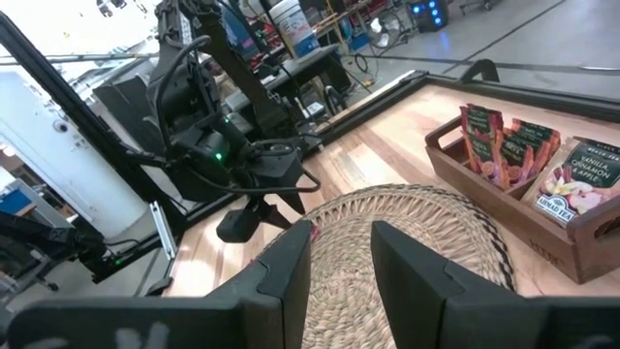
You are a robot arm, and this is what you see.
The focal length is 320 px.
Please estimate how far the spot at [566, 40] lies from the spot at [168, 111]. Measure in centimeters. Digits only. 294.6
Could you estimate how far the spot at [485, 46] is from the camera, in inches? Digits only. 117.0
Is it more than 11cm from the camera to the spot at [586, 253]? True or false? true
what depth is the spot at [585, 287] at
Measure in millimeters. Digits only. 250
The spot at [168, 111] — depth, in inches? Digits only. 14.7
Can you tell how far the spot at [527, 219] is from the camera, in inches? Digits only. 11.0
